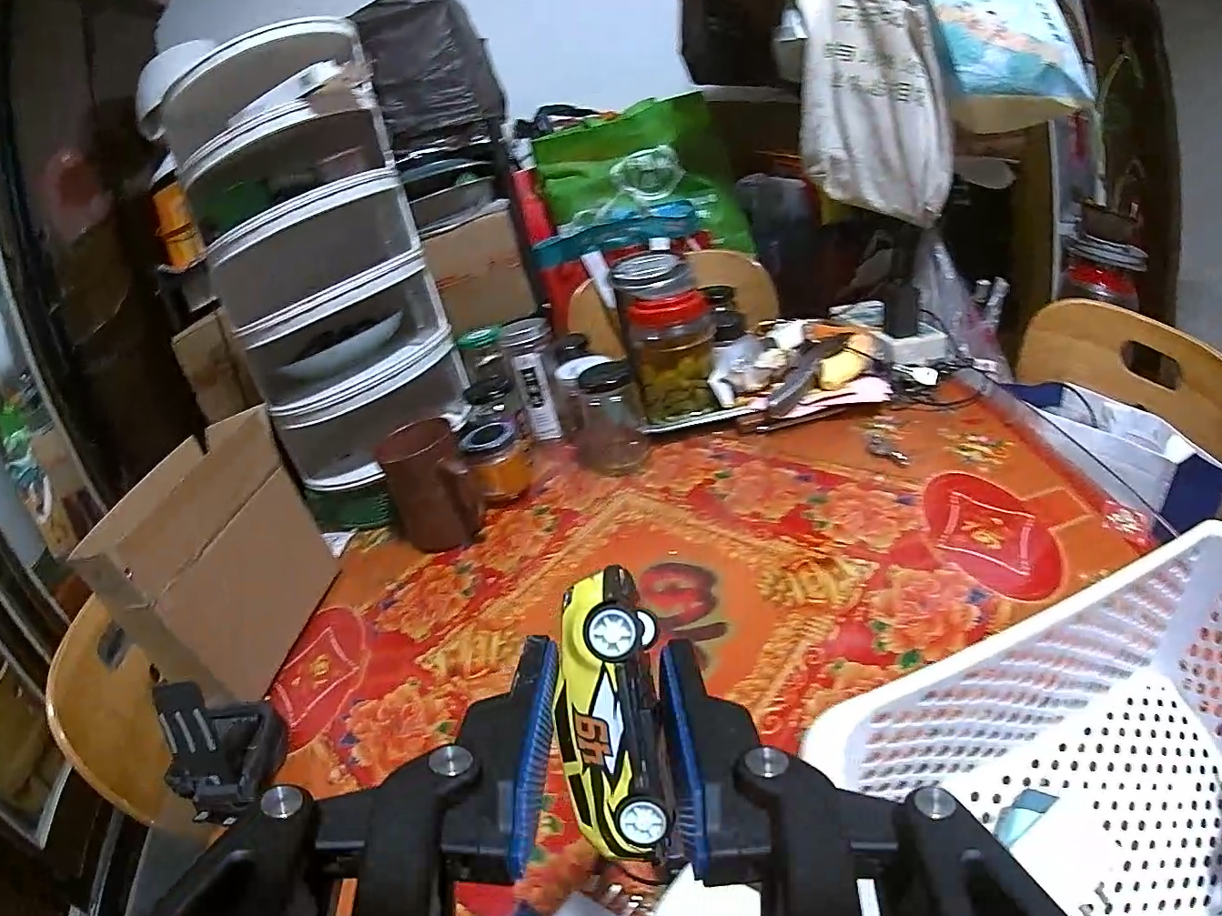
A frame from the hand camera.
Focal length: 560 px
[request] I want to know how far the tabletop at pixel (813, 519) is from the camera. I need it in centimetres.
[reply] That's 47.0 cm.
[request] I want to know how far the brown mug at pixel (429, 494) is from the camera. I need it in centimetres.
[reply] That's 52.2 cm.
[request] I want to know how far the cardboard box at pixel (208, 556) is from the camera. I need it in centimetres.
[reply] That's 38.8 cm.
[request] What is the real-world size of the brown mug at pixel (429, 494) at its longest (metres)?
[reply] Roughly 0.138 m.
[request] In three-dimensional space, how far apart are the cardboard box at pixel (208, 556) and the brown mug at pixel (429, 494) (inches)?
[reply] Looks like 8.7 in.
